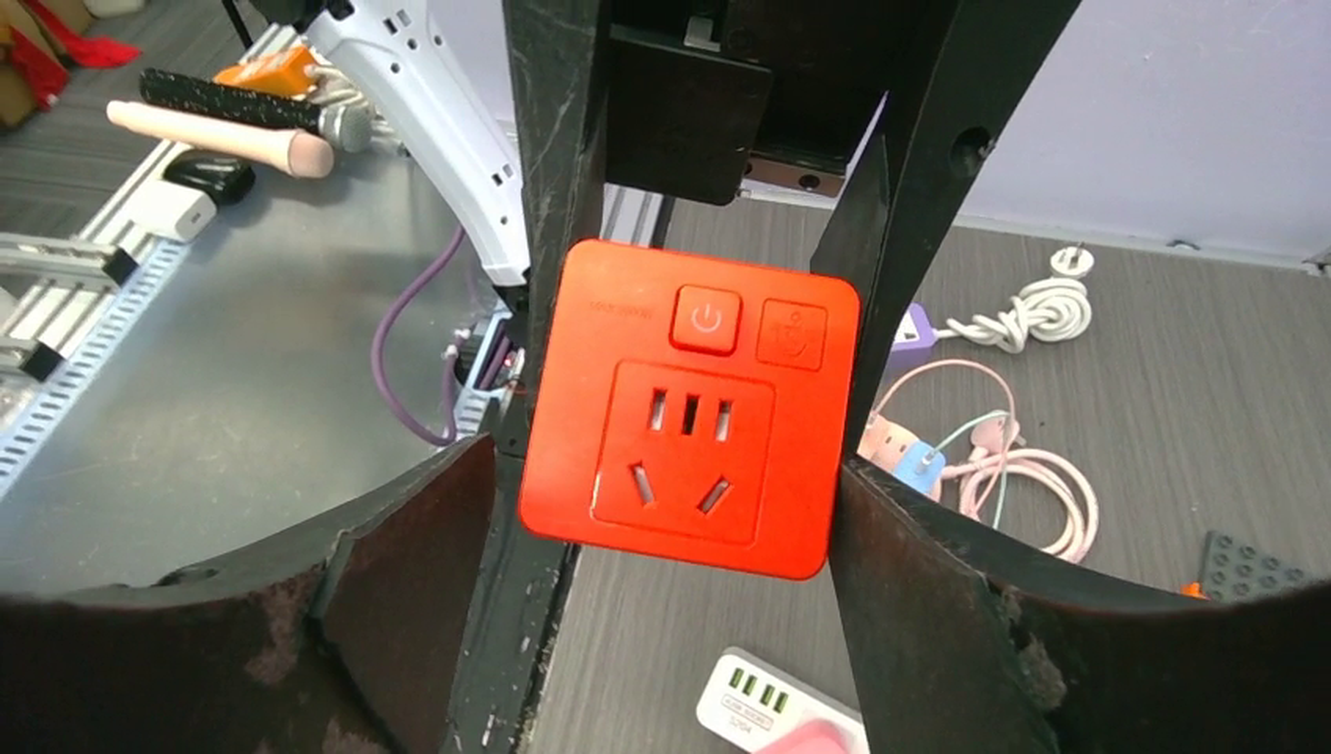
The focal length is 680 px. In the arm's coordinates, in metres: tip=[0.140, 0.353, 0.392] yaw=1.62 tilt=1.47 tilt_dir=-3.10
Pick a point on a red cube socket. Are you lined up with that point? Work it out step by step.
Red cube socket: pixel (696, 380)
Spot straight below the gripper: (655, 455)
Error right in the picture ~ 0.007 m
Error up in the picture ~ 0.002 m
Picture right, in the arm's axes = (cos(yaw), sin(yaw)) = (cos(1.62), sin(1.62)) = (-0.049, 0.999)
Picture up, in the arm's axes = (-sin(yaw), cos(yaw)) = (-0.999, -0.049)
Move = error right * picture right + error up * picture up = 0.007 * (-0.049, 0.999) + 0.002 * (-0.999, -0.049) = (-0.002, 0.007) m
Target = tip + move = (0.140, 0.353) + (-0.002, 0.007) = (0.138, 0.360) m
Length of the move = sqrt((-0.002)**2 + 0.007**2) = 0.007 m
Lined up (within 0.02 m)? 0.007 < 0.02, so yes
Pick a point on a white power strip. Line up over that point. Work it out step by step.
White power strip: pixel (760, 702)
Spot straight below the gripper: (655, 455)
Error right in the picture ~ 0.070 m
Error up in the picture ~ -0.002 m
Picture right, in the arm's axes = (cos(yaw), sin(yaw)) = (cos(1.62), sin(1.62)) = (-0.049, 0.999)
Picture up, in the arm's axes = (-sin(yaw), cos(yaw)) = (-0.999, -0.049)
Move = error right * picture right + error up * picture up = 0.070 * (-0.049, 0.999) + (-0.002) * (-0.999, -0.049) = (-0.001, 0.070) m
Target = tip + move = (0.140, 0.353) + (-0.001, 0.070) = (0.139, 0.423) m
Length of the move = sqrt((-0.001)**2 + 0.070**2) = 0.070 m
Lined up to begin with (within 0.02 m)? 0.070 >= 0.02, so no
